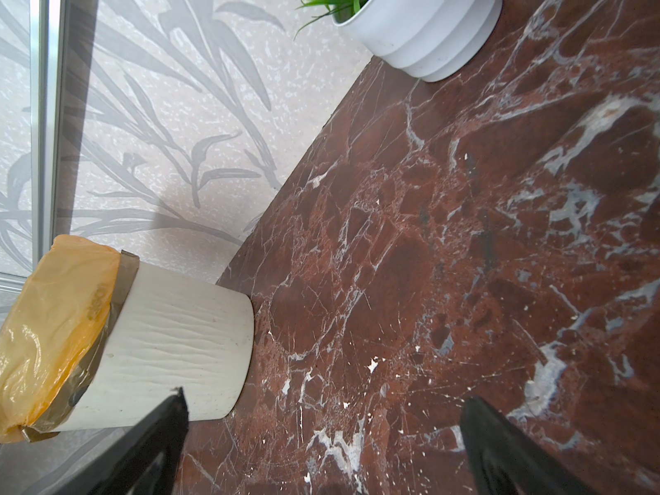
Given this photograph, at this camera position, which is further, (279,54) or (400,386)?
(279,54)

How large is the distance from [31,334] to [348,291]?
14.23 inches

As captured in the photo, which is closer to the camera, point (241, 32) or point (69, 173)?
point (241, 32)

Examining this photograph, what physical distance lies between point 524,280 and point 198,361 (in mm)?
422

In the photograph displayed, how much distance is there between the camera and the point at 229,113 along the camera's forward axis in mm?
492

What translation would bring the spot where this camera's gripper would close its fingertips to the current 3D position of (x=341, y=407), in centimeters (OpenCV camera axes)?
(1.6, 9.9, 18.4)

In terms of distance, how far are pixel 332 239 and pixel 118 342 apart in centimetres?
30.7

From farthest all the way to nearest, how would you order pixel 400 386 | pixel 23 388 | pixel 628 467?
1. pixel 23 388
2. pixel 400 386
3. pixel 628 467

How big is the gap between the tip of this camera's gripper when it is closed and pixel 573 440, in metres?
0.146

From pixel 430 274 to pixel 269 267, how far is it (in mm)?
340

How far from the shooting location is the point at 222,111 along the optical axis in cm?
48.9

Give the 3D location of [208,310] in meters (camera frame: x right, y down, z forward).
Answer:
(-0.200, 0.097, 0.448)

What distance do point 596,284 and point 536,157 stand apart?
0.090 m

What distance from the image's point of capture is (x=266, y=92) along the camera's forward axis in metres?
0.474

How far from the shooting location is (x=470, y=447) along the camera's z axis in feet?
0.291

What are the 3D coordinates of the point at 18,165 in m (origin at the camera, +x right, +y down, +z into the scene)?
(-0.585, -0.144, 0.500)

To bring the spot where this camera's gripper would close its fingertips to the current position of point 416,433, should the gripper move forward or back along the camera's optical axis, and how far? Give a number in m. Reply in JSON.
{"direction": "forward", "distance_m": 0.118}

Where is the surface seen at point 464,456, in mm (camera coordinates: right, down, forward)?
(86, 126, 182)

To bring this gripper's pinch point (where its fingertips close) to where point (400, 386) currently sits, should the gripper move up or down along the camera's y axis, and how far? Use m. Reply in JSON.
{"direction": "down", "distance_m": 0.057}

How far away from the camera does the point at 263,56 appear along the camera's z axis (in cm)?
43.7

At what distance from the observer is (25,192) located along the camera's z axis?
53.9 centimetres

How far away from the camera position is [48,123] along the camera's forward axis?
0.424m

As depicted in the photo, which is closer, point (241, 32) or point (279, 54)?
point (241, 32)

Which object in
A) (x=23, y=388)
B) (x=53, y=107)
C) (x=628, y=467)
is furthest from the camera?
(x=53, y=107)

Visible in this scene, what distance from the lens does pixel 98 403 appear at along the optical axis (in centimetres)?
34.7

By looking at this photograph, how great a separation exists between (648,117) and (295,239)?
38.6cm

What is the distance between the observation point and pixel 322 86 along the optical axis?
18.84 inches
